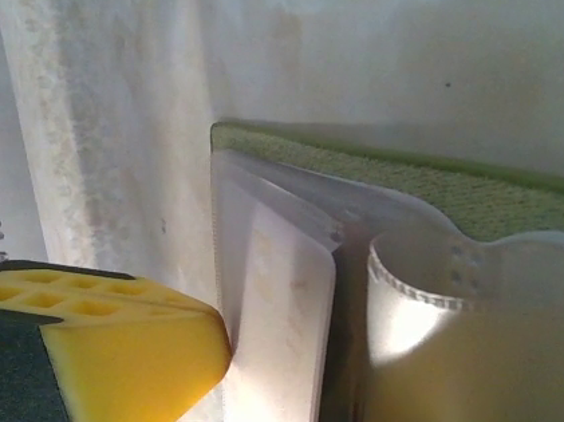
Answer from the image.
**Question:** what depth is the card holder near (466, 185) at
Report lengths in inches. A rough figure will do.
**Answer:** 3

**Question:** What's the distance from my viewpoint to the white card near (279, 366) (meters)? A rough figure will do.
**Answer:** 0.10

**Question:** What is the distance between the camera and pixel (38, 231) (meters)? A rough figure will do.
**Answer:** 0.56

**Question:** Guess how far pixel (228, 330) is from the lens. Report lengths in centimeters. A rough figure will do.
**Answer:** 12

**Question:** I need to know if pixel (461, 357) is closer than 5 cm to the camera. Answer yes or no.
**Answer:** no

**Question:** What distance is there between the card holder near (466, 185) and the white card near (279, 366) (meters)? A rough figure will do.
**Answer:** 0.05

